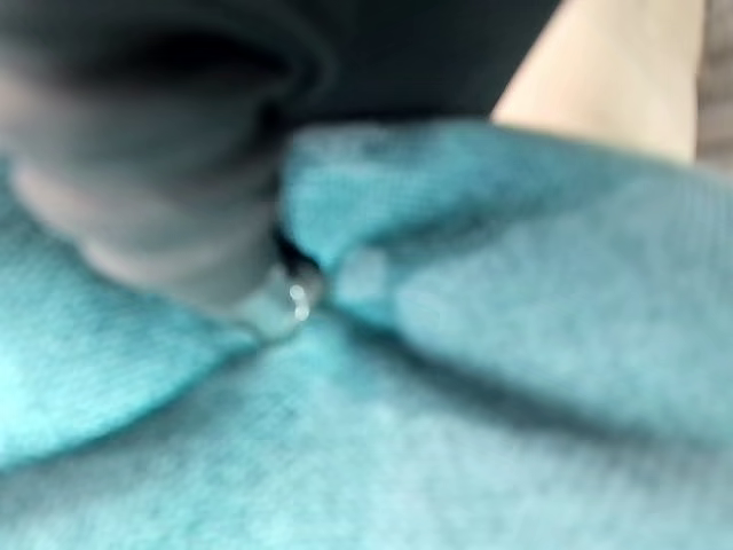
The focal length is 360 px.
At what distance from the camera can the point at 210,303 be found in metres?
0.08

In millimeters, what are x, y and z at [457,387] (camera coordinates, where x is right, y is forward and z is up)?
(26, 87, -23)

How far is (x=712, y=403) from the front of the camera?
0.07m

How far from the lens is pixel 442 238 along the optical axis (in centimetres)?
8.3

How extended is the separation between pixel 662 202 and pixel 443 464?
0.07 meters

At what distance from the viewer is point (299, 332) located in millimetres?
94

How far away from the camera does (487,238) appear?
0.08 metres

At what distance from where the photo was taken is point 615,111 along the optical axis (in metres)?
0.21

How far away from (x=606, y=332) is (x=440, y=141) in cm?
5.5

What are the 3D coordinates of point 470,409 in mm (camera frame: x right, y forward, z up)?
(28, 85, -27)

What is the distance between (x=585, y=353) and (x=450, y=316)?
0.098 feet

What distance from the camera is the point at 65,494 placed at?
0.08 m

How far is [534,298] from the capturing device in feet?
0.26

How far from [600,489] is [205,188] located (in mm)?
99

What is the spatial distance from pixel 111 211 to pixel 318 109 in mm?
40

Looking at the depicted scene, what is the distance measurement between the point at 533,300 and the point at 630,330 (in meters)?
0.02

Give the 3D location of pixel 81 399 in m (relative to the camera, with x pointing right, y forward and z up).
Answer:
(-0.060, 0.081, -0.024)

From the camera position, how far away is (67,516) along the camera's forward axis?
0.08m
